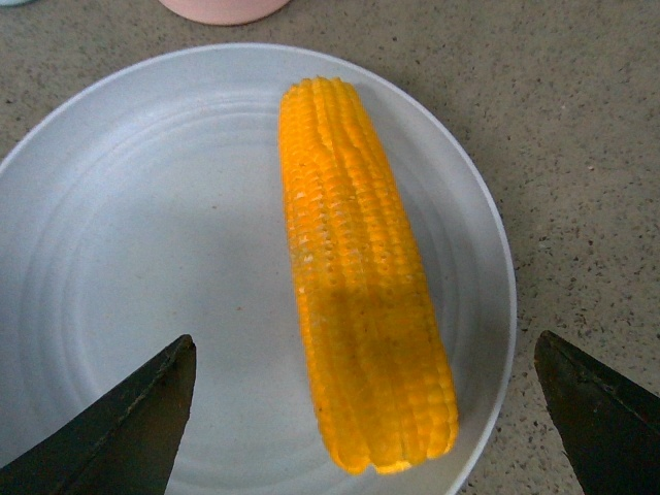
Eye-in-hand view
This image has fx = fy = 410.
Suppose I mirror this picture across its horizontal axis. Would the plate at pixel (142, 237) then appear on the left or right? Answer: left
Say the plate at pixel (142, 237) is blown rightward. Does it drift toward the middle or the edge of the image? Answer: the middle
